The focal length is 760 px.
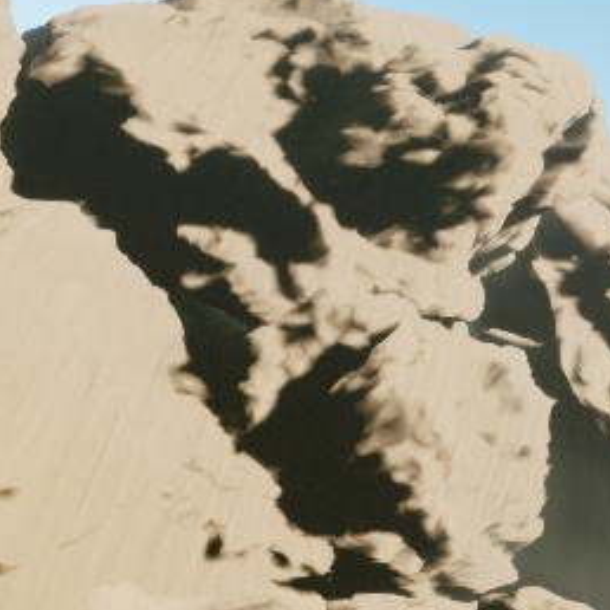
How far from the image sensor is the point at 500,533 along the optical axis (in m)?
52.0

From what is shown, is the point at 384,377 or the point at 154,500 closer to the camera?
the point at 154,500

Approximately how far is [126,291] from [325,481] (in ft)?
52.8

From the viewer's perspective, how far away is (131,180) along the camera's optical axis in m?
50.3

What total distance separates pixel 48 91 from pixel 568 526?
150ft

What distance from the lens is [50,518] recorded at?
96.7ft

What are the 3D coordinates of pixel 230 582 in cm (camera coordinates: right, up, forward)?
(-413, -1407, 4170)

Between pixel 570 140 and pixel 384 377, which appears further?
pixel 570 140

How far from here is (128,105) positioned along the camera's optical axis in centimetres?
4982

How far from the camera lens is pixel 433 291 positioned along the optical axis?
4819 centimetres

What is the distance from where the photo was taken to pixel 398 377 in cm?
4382

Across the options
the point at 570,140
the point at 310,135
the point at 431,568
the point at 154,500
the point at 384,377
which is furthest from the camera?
the point at 570,140

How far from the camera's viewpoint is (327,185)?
162ft

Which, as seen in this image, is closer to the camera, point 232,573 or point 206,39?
point 232,573

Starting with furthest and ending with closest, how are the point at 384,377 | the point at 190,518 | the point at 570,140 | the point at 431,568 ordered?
the point at 570,140, the point at 431,568, the point at 384,377, the point at 190,518

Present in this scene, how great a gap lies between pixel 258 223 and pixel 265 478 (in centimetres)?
1587

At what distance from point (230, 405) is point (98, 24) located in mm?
28617

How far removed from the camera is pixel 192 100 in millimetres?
51184

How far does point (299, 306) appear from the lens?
45.9m

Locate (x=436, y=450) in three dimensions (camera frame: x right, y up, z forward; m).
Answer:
(7.26, -7.95, 46.35)

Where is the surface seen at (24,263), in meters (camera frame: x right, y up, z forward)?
(-13.61, 2.09, 35.42)

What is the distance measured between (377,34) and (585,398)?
30.1 metres

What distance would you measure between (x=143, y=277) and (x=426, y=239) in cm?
1838
